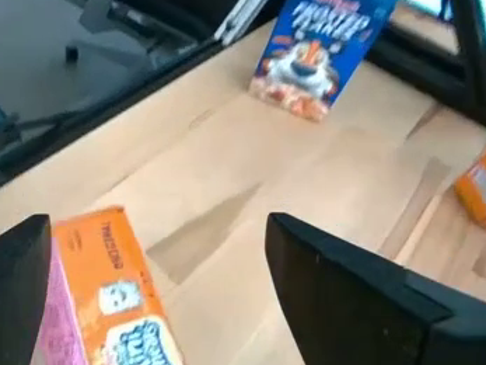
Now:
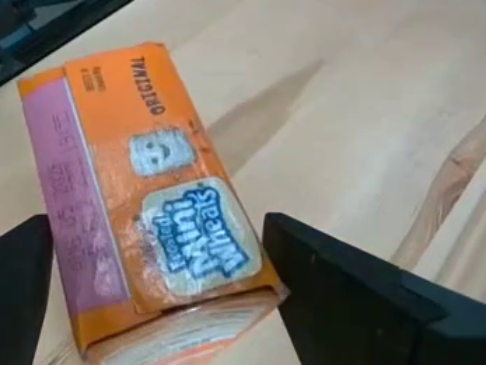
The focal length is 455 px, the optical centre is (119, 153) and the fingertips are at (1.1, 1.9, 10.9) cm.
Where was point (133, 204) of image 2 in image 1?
[100, 335]
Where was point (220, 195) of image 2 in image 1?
[159, 328]
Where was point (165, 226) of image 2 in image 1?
[121, 352]
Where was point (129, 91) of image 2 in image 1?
[99, 250]
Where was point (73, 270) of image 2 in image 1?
out of view
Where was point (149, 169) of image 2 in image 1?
[111, 309]
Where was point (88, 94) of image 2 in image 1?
[71, 252]
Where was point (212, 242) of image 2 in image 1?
[152, 363]
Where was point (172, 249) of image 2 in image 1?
out of view
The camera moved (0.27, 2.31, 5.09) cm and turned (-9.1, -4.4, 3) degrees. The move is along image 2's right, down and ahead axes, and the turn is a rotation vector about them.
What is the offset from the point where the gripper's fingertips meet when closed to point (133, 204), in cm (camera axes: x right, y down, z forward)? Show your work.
Same point in image 1: (100, 335)
Lens distortion: small
Corrected for the turn = (100, 335) rotated by (9.1, 4.4, -3) degrees = (142, 255)
Shift in y = 255 - 204 = 51 px
Pixels from centre = 255 - 153 = 102 px
Depth = (focal length * move down - pixels from centre * move ahead) / shift = (455 * 2.31 - 102 * 5.09) / 51 = (1051.05 - 519.18) / 51 = 531.87 / 51 = 10.4 cm
Right of the camera = (x - centre x) * depth / focal length = (133 - 119) * 10.4 / 455 = 0.3 cm
Down from the camera = (y - centre y) * depth / focal length = (204 - 153) * 10.4 / 455 = 1.2 cm
Offset = (right, down, depth) - fingertips = (0.3, 1.2, 10.4) - (1.1, 1.9, 10.9) = (-0.8, -0.7, -0.5) cm
Between the fingers? yes
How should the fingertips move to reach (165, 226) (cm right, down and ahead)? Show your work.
Same point in image 1: (121, 352)
Lens distortion: small
Corrected for the turn = (121, 352) rotated by (9.1, 4.4, -3) degrees = (163, 270)
Shift in y = 270 - 226 = 44 px
Pixels from centre = 270 - 153 = 117 px
Depth = (focal length * move down - pixels from centre * move ahead) / shift = (455 * 2.31 - 117 * 5.09) / 44 = (1051.05 - 595.53) / 44 = 455.52 / 44 = 10.4 cm
Right of the camera = (x - centre x) * depth / focal length = (165 - 119) * 10.4 / 455 = 1.1 cm
Down from the camera = (y - centre y) * depth / focal length = (226 - 153) * 10.4 / 455 = 1.7 cm
Offset = (right, down, depth) - fingertips = (1.1, 1.7, 10.4) - (1.1, 1.9, 10.9) = (0.0, -0.2, -0.5) cm
Between the fingers? yes
